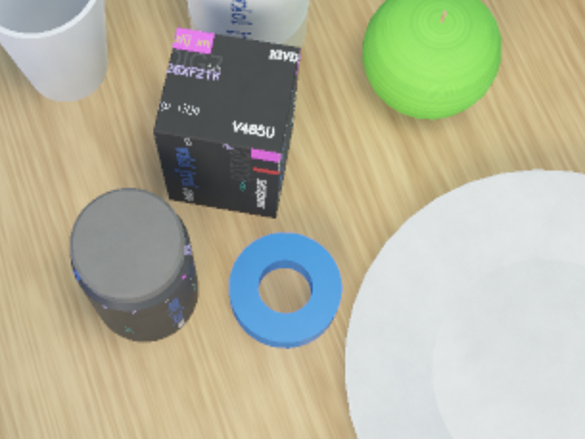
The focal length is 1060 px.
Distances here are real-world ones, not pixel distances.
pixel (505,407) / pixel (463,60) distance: 20.1 centimetres
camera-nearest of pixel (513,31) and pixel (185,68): pixel (185,68)
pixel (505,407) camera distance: 62.1 centimetres
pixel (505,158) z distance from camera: 67.1 centimetres
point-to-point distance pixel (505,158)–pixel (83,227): 28.0 centimetres
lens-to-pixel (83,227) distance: 53.1 centimetres
